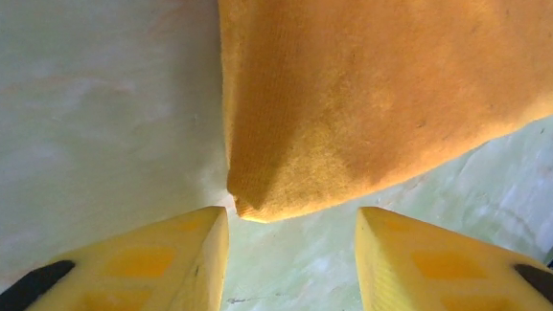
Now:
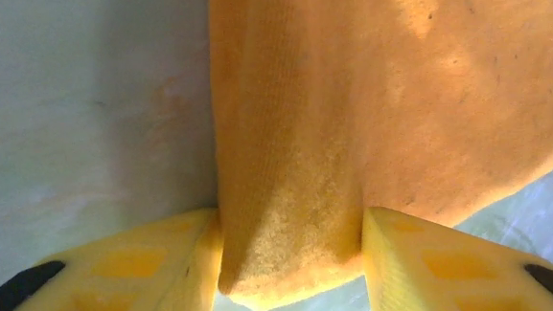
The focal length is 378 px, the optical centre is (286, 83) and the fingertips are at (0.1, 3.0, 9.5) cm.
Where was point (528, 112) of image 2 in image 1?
[527, 53]
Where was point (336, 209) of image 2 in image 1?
[350, 112]
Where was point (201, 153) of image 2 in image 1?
[206, 52]
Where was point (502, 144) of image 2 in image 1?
[506, 81]
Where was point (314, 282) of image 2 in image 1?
[323, 194]
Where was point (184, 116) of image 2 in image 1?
[189, 7]
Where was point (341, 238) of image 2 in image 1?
[353, 149]
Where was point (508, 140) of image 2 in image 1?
[511, 77]
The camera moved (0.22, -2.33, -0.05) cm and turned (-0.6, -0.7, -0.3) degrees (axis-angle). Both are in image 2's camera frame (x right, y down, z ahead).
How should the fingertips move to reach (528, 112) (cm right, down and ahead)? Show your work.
In image 1: (527, 53)
Lens distortion: small
Without the rotation = (527, 53) rotated by (0.6, 0.7, 0.3) degrees = (534, 50)
Parallax in y = 50 − 112 = -62 px
Pixels from centre = 50 − 83 = -33 px
Depth = (focal length × move down − pixels from centre × move ahead) / parallax = (378 × (-2.33) − (-33) × (-0.05)) / (-62) = (-880.74 − 1.65) / (-62) = -882.39 / (-62) = 14.2 cm
Right of the camera = (x − centre x) × depth / focal length = (528 − 286) × 14.2 / 378 = 9.1 cm
Down from the camera = (y − centre y) × depth / focal length = (112 − 83) × 14.2 / 378 = 1.1 cm
Offset = (right, down, depth) − fingertips = (9.1, 1.1, 14.2) − (0.1, 3.0, 9.5) = (9.0, -1.9, 4.7) cm
If I closed now, would that point be between the fingertips? no
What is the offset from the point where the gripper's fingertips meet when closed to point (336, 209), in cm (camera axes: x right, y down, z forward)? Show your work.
In image 1: (350, 112)
Lens distortion: small
Without the rotation = (350, 112) rotated by (0.6, 0.7, 0.3) degrees = (355, 108)
Parallax in y = 108 − 209 = -101 px
Pixels from centre = 108 − 83 = 25 px
Depth = (focal length × move down − pixels from centre × move ahead) / parallax = (378 × (-2.33) − 25 × (-0.05)) / (-101) = (-880.74 − (-1.25)) / (-101) = -879.49 / (-101) = 8.7 cm
Right of the camera = (x − centre x) × depth / focal length = (336 − 286) × 8.7 / 378 = 1.2 cm
Down from the camera = (y − centre y) × depth / focal length = (209 − 83) × 8.7 / 378 = 2.9 cm
Offset = (right, down, depth) − fingertips = (1.2, 2.9, 8.7) − (0.1, 3.0, 9.5) = (1.1, -0.1, -0.8) cm
If I closed now, would that point be between the fingertips? yes
